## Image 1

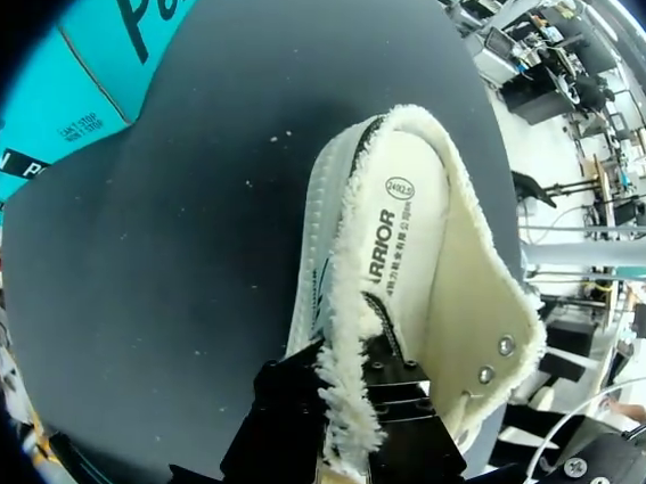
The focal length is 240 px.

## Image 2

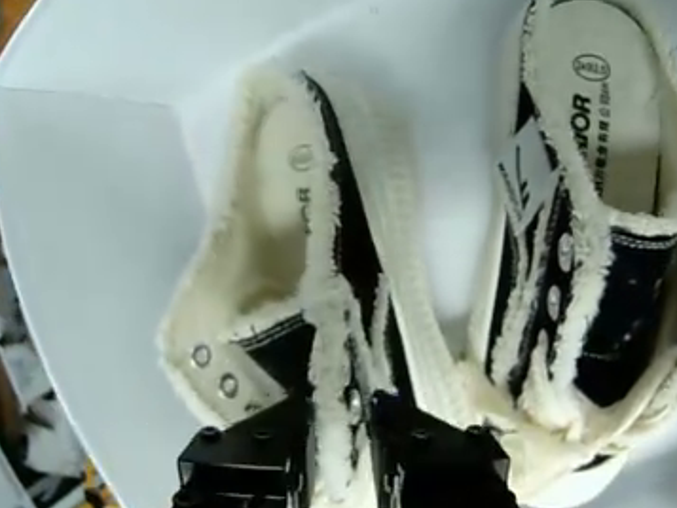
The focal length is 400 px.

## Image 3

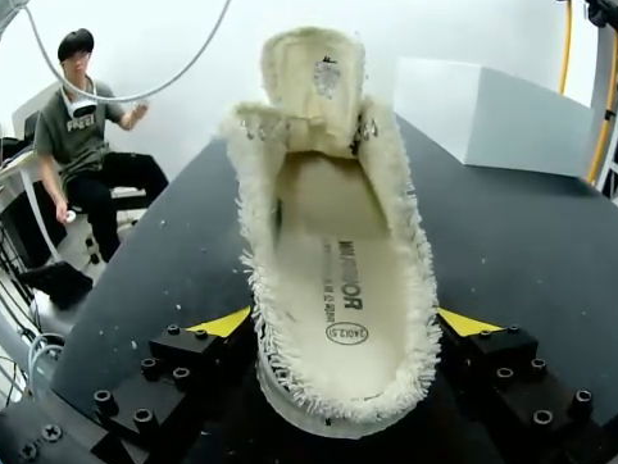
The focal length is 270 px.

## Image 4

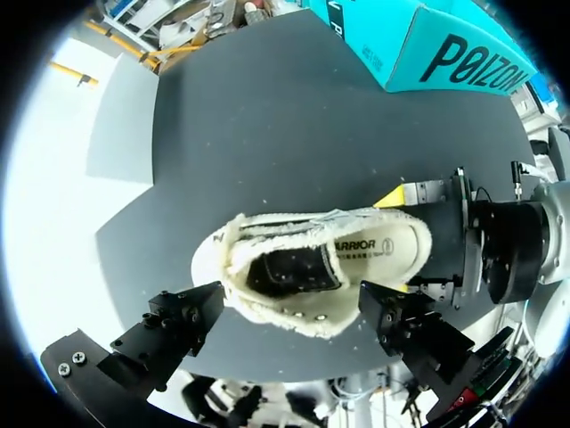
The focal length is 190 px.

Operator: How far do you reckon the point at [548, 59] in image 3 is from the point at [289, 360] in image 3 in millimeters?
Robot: 2198
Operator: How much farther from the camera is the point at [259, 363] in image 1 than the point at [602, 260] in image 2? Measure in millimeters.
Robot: 55
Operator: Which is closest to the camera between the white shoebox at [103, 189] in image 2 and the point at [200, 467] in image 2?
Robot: point at [200, 467] in image 2
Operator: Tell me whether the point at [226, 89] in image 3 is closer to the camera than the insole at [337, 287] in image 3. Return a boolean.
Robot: False
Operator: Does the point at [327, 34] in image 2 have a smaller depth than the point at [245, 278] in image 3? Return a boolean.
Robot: False
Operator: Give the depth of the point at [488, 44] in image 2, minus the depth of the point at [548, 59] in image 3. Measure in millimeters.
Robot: -825
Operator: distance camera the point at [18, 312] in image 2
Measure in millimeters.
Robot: 1070
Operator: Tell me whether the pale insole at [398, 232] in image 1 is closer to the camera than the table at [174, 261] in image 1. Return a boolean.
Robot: True
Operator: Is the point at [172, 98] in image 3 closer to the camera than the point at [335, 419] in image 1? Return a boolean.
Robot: False
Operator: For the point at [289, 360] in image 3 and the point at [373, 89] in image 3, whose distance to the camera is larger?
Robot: point at [373, 89] in image 3
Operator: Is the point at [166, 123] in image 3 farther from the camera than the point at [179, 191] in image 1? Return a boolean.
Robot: True
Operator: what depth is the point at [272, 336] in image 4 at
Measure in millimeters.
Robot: 227
